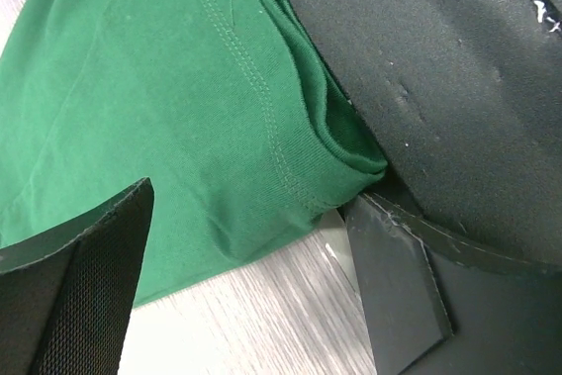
how far the green cloth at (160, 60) from gripper fingers
[inches] Reply in plain English.
Answer: From the fingertips, the distance to the green cloth comes to 3.0 inches.
